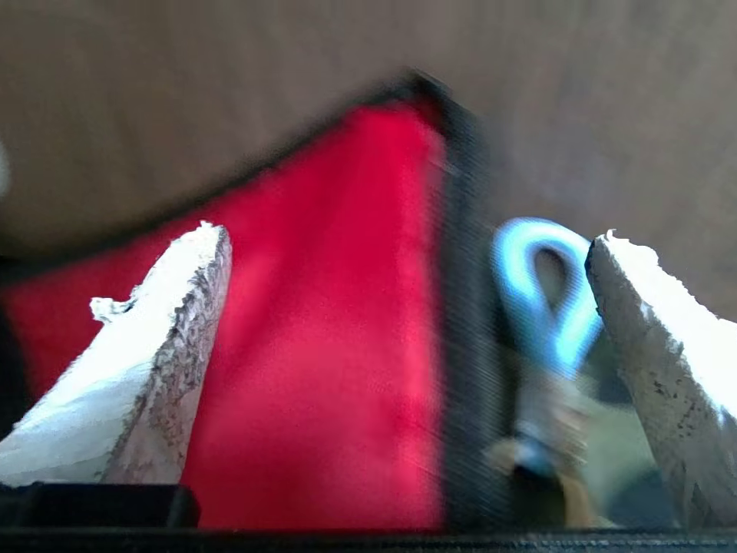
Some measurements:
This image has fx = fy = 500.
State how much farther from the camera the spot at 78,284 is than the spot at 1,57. About 9.0 cm further away.
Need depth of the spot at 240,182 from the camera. 24.4 cm or so.
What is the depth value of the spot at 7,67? About 23.3 cm.
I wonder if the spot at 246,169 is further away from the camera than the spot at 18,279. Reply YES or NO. NO.
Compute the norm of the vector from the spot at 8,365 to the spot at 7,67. Just about 19.3 cm.
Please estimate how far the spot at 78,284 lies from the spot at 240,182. Just about 15.6 cm.
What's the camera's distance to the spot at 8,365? 32.3 cm or so.
